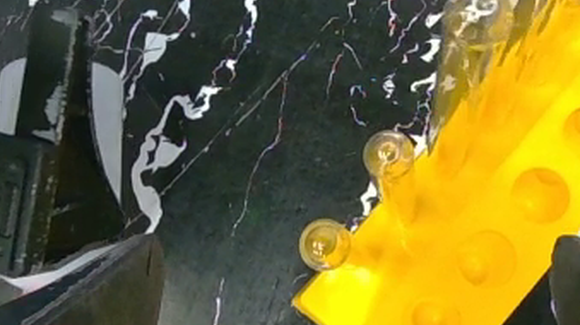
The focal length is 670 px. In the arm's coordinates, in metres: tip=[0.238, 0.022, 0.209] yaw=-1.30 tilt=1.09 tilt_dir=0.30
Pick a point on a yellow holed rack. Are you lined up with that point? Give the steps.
Yellow holed rack: pixel (437, 271)
Where the gripper would land if it went straight down: (381, 285)
Gap right in the image: about 0.023 m
Gap up in the image: about 0.002 m
Image right, in the arm's axes = (cos(yaw), sin(yaw)) = (cos(-1.30), sin(-1.30)) = (0.267, -0.964)
Image up, in the arm's axes = (-sin(yaw), cos(yaw)) = (0.964, 0.267)
Move = gap right * image right + gap up * image up = 0.023 * (0.267, -0.964) + 0.002 * (0.964, 0.267) = (0.008, -0.022) m
New position = tip + move = (0.238, 0.022) + (0.008, -0.022) = (0.246, 0.000) m
Length of the move = sqrt(0.008^2 + (-0.022)^2) = 0.023 m
Lined up (within 0.02 m)? 0.023 >= 0.02, so no
